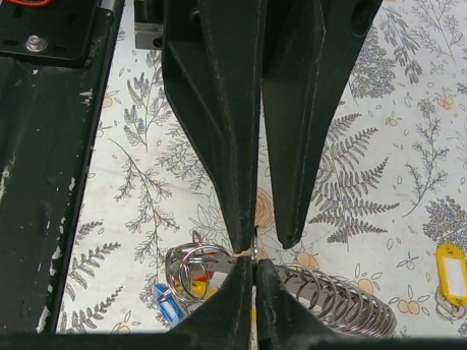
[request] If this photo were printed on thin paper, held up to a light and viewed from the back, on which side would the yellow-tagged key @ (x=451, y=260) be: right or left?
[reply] left
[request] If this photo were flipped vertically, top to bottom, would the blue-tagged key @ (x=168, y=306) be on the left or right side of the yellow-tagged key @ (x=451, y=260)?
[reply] left
